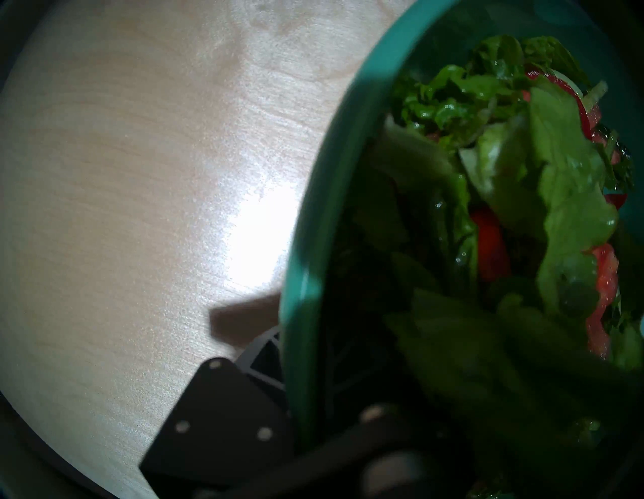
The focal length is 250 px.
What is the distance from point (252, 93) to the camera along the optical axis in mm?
116

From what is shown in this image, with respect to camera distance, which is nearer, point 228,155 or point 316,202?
point 316,202

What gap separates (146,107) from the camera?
116mm

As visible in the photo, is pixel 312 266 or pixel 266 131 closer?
pixel 312 266

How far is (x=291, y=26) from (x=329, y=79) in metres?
0.038

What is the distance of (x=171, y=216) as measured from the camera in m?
0.123

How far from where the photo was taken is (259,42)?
113 mm

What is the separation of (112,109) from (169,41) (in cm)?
5.0

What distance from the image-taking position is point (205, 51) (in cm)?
11.3

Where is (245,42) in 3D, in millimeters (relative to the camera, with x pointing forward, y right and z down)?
(113, -37, -108)

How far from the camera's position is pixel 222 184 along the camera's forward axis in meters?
0.121

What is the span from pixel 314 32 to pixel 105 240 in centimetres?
16.1

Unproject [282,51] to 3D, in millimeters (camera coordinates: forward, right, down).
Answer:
(114, -17, -101)

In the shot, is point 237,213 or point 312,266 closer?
point 312,266

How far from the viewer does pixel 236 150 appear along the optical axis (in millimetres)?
120

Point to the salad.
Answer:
[564,181]

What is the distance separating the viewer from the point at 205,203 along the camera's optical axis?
0.122 m

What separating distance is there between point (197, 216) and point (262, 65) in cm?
8.4
